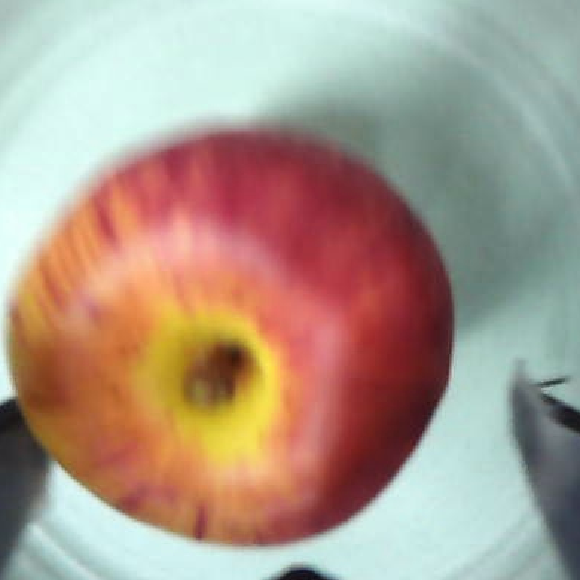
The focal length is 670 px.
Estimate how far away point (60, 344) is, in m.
0.093
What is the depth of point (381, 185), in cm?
9.7
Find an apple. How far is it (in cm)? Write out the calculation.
Position in the image: (231, 319)
Endpoints: (112, 503), (362, 163)
Apparent size = √((362 - 112)² + (503 - 163)²) = 422 px
True size ≈ 6.3 cm
Distance from the camera = focal length × true size / apparent size = 670 × 6.3 / 422 = 10.0 cm
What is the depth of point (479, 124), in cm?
14.7
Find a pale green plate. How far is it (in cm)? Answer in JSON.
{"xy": [490, 54], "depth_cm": 14.3}
